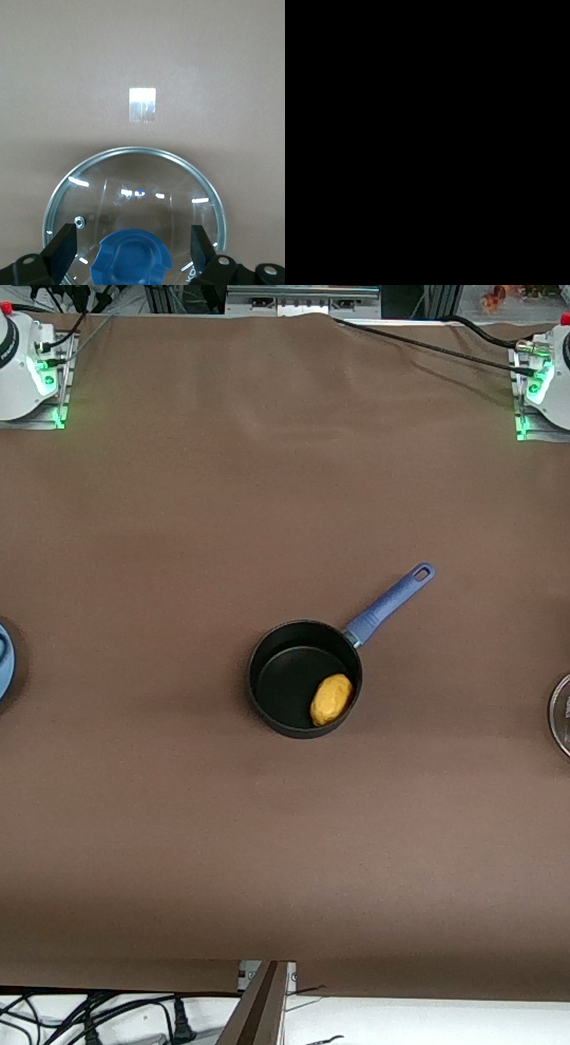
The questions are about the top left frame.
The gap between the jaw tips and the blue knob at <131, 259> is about 23 millimetres.
